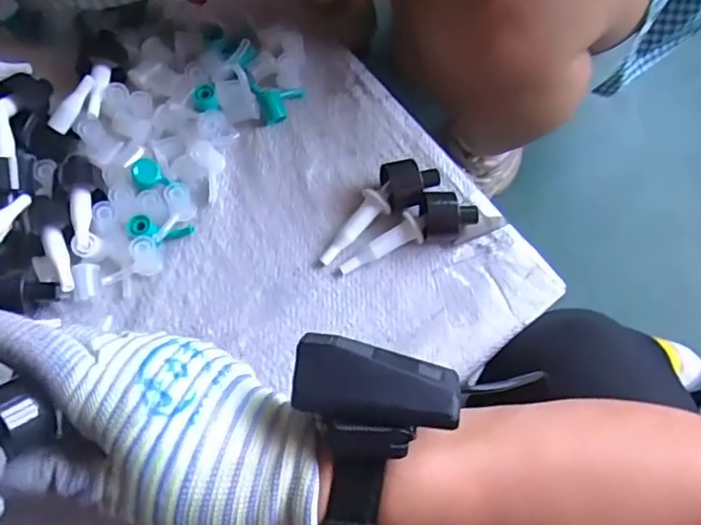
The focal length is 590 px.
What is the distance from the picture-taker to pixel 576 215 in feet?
3.371

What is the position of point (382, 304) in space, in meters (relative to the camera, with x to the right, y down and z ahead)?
(0.020, 0.026, 0.372)

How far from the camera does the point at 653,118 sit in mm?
923

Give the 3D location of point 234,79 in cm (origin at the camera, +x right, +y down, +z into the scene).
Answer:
(-7.8, -12.2, 39.5)

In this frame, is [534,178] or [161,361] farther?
[534,178]

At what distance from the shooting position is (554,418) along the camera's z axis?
11.12 inches

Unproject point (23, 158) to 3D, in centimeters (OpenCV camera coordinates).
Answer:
(-20.0, -6.4, 36.2)

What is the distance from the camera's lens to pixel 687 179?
2.992 feet

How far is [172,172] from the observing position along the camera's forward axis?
379 millimetres

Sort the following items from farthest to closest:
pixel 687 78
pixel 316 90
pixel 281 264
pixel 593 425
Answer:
pixel 687 78, pixel 316 90, pixel 281 264, pixel 593 425

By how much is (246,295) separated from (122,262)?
0.080 metres

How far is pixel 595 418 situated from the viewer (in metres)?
0.284

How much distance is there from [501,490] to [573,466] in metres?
0.036

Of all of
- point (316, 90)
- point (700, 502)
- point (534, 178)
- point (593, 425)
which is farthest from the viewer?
point (534, 178)

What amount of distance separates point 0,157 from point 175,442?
220 millimetres

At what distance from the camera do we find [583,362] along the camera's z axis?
1.284 ft

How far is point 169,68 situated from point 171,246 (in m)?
0.130

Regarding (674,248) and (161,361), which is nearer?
(161,361)

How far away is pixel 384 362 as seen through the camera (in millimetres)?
251

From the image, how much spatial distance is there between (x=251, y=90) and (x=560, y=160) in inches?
29.84

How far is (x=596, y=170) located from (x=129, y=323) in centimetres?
84.7

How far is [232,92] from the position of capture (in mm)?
397

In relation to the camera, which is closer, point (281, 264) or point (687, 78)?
point (281, 264)
